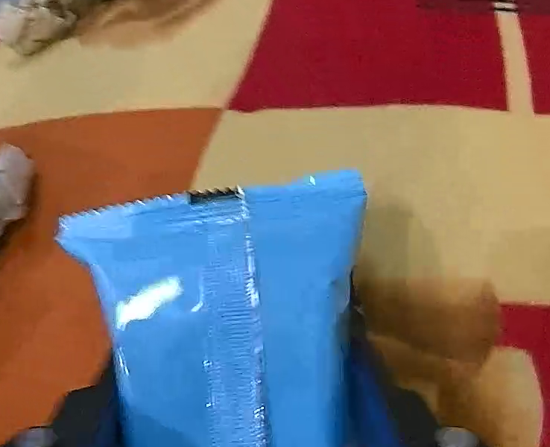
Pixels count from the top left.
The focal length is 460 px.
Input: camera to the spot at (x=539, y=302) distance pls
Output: Around 12.8 centimetres
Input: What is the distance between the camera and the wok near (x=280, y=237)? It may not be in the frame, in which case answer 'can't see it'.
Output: can't see it
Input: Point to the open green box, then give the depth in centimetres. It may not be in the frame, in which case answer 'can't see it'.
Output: can't see it
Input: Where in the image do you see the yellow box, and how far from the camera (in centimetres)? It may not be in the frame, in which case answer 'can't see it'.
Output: can't see it
